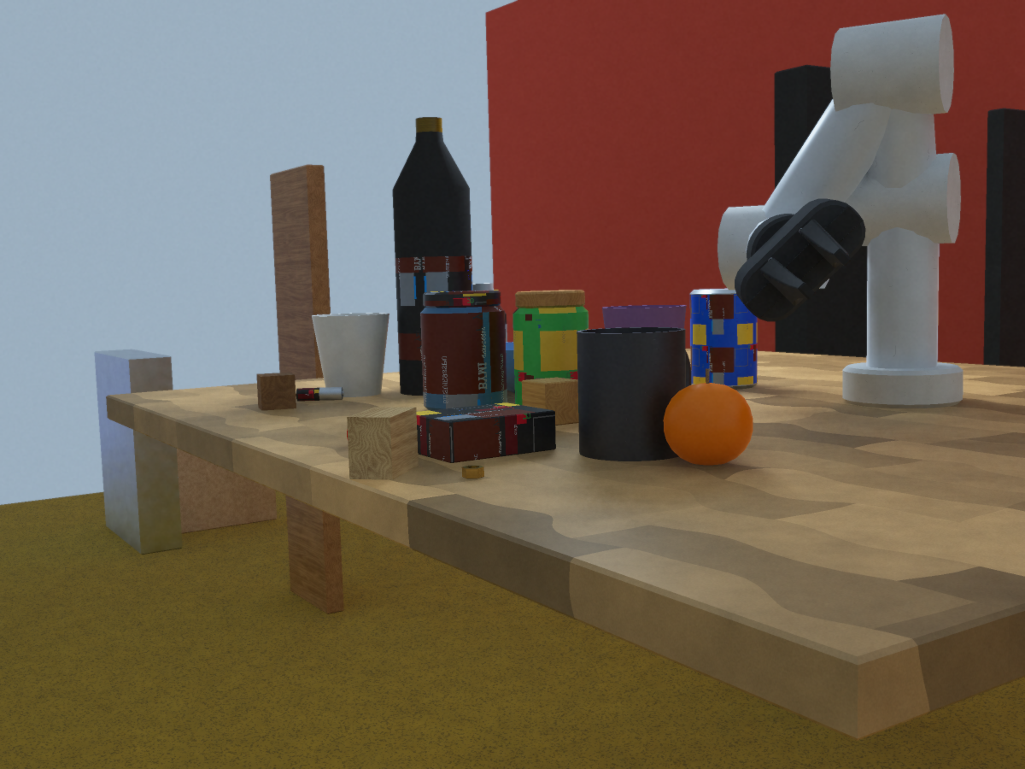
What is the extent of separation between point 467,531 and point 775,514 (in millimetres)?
167

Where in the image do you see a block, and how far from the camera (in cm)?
[553, 397], 94.3 cm

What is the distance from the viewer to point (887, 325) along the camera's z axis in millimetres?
1014

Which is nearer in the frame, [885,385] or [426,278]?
[885,385]

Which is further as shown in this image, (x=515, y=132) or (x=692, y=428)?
(x=515, y=132)

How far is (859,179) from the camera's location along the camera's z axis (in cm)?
99.9

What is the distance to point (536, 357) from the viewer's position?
0.996 metres

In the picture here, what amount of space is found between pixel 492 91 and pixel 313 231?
3.469 metres

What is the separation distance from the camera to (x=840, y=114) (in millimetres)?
970

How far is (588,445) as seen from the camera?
0.777 m

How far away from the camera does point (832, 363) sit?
1472mm

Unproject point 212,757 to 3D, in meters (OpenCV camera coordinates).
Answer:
(-0.626, 0.778, 2.250)

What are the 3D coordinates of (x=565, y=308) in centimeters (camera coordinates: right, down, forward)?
(4.9, -7.1, 99.6)

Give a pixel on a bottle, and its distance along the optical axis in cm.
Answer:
[428,240], 119.4 cm

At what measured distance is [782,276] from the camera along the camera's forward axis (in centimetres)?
84.4

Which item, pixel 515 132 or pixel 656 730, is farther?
pixel 515 132

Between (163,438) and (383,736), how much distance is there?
141.1 centimetres

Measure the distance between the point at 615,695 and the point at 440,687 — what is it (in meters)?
0.422

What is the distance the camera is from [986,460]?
0.723 meters
